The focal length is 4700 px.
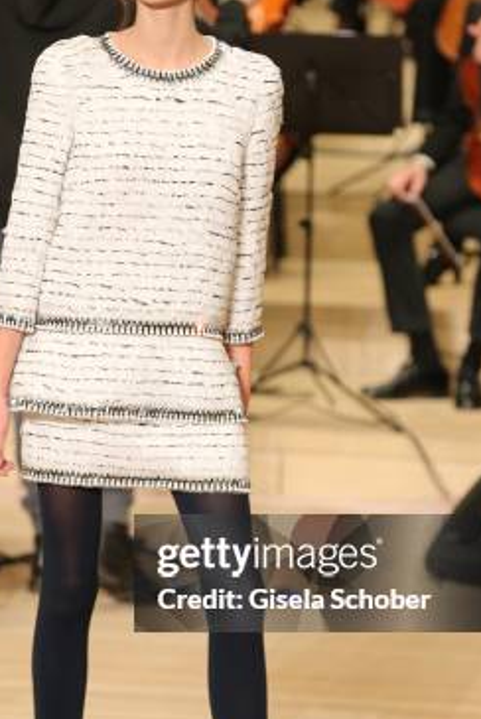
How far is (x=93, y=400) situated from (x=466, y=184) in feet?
23.5

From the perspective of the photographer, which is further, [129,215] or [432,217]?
[432,217]

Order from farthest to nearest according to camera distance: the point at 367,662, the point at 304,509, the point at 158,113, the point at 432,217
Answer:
the point at 432,217 → the point at 304,509 → the point at 367,662 → the point at 158,113

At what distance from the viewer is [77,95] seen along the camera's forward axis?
5.65 m

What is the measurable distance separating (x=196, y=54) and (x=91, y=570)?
68 cm

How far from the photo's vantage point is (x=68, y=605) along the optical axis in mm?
5889

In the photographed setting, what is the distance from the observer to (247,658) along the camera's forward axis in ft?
19.0

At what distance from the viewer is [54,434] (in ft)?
18.8

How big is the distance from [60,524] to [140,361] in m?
0.26

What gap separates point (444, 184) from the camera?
42.2 feet

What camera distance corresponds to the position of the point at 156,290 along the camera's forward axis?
5687 millimetres

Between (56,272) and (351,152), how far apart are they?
33.1ft

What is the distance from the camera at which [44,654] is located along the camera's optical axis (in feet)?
19.5

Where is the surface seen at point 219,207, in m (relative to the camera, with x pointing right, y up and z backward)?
(-0.03, 0.18, -5.70)

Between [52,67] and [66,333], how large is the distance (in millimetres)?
324

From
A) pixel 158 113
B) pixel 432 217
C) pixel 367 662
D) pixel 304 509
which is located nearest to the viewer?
pixel 158 113

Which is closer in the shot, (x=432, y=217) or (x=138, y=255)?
(x=138, y=255)

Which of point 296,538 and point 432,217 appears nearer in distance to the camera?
point 296,538

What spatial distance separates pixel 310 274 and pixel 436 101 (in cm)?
64

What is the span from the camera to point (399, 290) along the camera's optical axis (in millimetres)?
12869

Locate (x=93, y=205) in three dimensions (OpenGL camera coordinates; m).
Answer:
(-0.18, 0.19, -5.66)

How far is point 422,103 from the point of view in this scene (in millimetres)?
13511

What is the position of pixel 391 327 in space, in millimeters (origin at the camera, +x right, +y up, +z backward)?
(416, 87, -12978)
